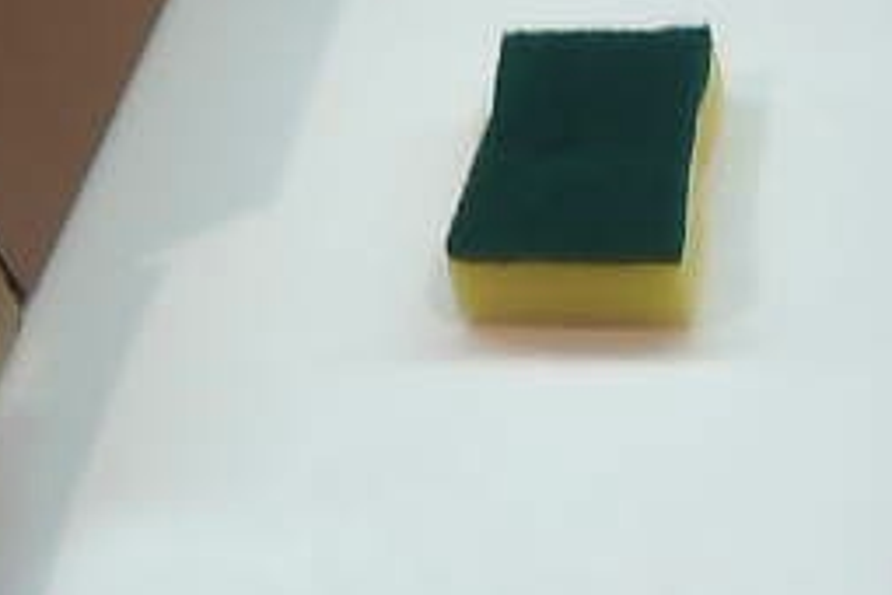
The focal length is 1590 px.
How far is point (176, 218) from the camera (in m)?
0.549
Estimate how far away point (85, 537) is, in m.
0.455
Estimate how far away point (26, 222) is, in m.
0.533
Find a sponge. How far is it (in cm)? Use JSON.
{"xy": [575, 211], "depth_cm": 46.3}
